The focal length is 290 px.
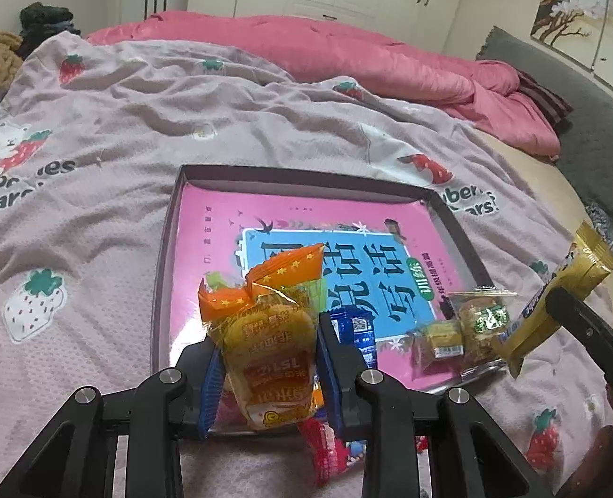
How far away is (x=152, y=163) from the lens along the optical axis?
0.265 metres

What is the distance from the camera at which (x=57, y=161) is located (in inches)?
8.33

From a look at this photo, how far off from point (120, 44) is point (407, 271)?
61.2 centimetres

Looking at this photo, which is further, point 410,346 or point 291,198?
point 291,198

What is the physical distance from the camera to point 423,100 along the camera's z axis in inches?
28.38

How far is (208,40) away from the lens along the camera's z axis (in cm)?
47.1

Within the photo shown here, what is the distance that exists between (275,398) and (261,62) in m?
0.585

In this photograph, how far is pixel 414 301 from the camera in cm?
25.3

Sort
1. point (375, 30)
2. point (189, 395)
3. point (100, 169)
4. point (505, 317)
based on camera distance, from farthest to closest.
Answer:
point (375, 30) > point (100, 169) > point (505, 317) > point (189, 395)

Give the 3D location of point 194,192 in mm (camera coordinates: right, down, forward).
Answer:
(-105, -54, 258)

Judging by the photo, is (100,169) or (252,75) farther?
(252,75)

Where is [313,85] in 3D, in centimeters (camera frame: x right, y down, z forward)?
(1.9, -30.3, 48.2)

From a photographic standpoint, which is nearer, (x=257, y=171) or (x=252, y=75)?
(x=257, y=171)

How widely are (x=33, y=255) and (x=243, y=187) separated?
213mm

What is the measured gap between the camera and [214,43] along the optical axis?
46.2 centimetres

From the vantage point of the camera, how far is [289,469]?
0.459 feet

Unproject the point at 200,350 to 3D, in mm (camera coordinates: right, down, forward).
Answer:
(-35, 34, 89)

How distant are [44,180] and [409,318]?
1.239 feet

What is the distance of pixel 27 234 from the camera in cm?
16.3

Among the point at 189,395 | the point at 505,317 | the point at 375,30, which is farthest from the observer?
the point at 375,30

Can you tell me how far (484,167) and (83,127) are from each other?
0.657 m

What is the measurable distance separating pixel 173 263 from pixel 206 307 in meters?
0.133

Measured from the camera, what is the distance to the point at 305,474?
140mm
